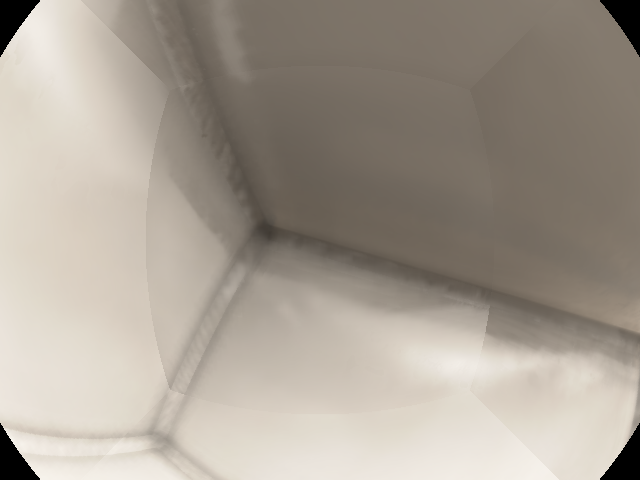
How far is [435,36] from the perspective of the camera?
6.8 cm

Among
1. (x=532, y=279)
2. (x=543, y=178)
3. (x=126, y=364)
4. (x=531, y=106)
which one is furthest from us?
(x=532, y=279)

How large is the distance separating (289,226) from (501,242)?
253 mm

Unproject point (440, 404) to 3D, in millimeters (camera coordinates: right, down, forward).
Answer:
(136, 186, 176)

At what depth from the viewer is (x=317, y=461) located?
157 millimetres

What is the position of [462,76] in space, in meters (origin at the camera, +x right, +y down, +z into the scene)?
(0.077, -0.089, 0.079)

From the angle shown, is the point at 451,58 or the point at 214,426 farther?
the point at 214,426

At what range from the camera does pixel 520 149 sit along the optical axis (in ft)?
0.300

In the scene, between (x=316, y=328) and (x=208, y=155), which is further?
(x=316, y=328)

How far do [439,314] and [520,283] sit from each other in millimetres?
113

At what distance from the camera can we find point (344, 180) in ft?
0.617

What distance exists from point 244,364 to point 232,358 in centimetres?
1.8

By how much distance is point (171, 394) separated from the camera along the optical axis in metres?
0.196

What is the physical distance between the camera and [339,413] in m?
0.189

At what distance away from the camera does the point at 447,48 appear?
0.070 m

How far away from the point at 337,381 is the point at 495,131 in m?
0.266

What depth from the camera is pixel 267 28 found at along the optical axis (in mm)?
92

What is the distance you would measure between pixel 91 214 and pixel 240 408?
0.250 meters

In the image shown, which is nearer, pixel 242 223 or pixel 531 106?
pixel 531 106

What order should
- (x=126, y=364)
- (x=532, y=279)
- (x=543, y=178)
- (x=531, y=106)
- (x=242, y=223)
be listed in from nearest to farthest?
(x=531, y=106) → (x=543, y=178) → (x=126, y=364) → (x=532, y=279) → (x=242, y=223)

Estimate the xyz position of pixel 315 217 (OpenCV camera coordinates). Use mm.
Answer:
(-5, -26, 254)

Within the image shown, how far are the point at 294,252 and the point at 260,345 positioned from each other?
0.134 meters

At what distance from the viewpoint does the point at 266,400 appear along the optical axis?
203 millimetres
